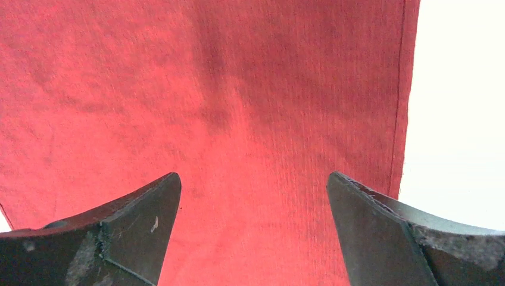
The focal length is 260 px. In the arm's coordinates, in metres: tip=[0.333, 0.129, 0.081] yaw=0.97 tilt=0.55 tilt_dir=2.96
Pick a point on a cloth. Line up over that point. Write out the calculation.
Cloth: at (242, 93)
Going straight down, the gripper lands at: (276, 134)
Error right in the picture ≈ -0.029 m
Error up in the picture ≈ 0.033 m
Picture right, in the arm's axes = (cos(yaw), sin(yaw)) = (cos(0.97), sin(0.97)) = (0.565, 0.825)
Picture up, in the arm's axes = (-sin(yaw), cos(yaw)) = (-0.825, 0.565)
Move = error right × picture right + error up × picture up = -0.029 × (0.565, 0.825) + 0.033 × (-0.825, 0.565) = (-0.044, -0.005) m
Target = tip + move = (0.333, 0.129) + (-0.044, -0.005) = (0.289, 0.124) m
Length of the move = √((-0.044)² + (-0.005)²) = 0.044 m
Lined up before moving (within 0.02 m)? 0.044 ≥ 0.02, so no
